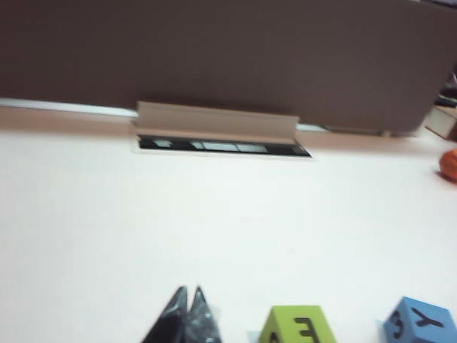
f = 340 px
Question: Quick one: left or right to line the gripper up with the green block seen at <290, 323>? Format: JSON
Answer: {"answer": "right"}

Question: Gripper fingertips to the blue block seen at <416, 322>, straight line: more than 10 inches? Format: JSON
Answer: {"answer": true}

